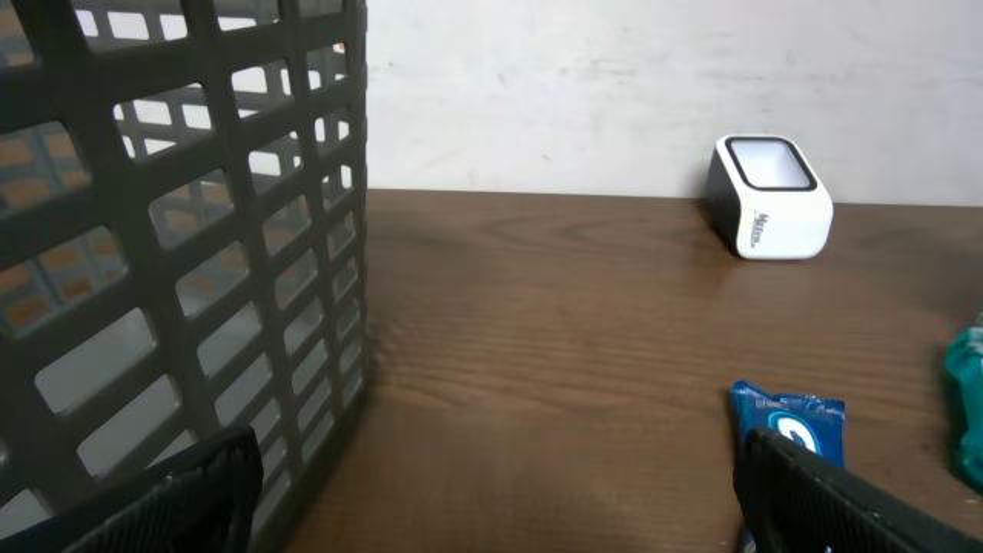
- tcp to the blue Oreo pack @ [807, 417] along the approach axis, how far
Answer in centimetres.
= 14.9
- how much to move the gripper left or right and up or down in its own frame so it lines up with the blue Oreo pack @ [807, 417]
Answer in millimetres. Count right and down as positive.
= (180, 125)
